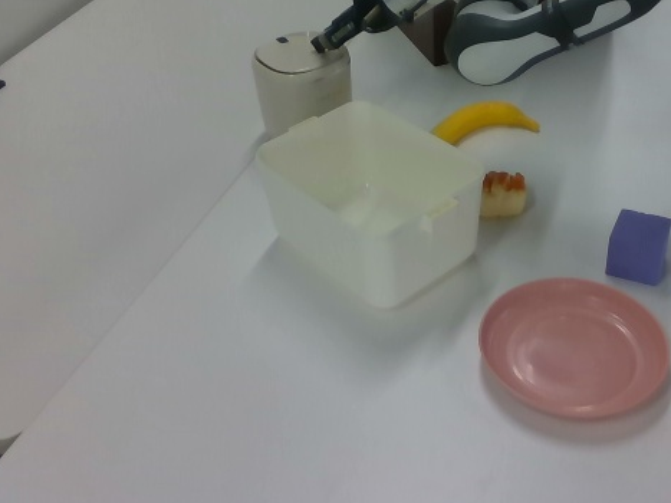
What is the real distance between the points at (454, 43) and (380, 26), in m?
0.15
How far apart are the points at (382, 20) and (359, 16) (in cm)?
3.2
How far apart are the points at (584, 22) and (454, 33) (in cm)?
15.2
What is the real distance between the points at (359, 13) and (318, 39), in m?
0.12
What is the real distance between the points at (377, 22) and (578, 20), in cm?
28.7
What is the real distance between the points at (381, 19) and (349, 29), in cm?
5.2
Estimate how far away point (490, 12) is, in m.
1.03
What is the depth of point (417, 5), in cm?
110.6
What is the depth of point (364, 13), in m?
1.16
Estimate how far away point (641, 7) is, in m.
0.96
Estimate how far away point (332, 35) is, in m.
1.18
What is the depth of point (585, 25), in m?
0.98
